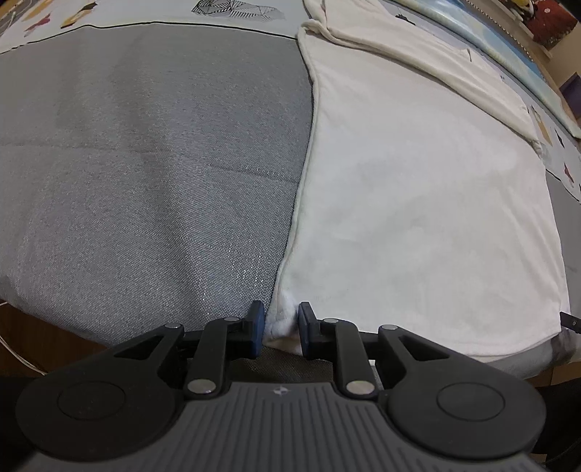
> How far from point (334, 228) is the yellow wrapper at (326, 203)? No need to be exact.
No yellow wrapper in view, so I can't say.
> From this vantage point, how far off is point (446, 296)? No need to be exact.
20 cm
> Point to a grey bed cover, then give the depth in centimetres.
(145, 163), 18 cm
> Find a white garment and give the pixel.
(418, 203)
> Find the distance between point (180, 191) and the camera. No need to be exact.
18 cm
